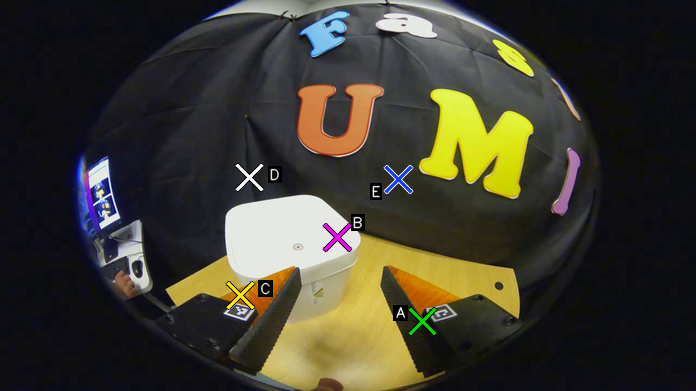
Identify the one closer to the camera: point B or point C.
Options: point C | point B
point C
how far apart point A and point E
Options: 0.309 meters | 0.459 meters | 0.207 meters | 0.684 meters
0.459 meters
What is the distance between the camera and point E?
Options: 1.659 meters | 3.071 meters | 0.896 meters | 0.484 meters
0.484 meters
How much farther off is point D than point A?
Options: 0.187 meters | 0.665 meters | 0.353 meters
0.665 meters
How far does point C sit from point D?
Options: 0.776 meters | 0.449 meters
0.776 meters
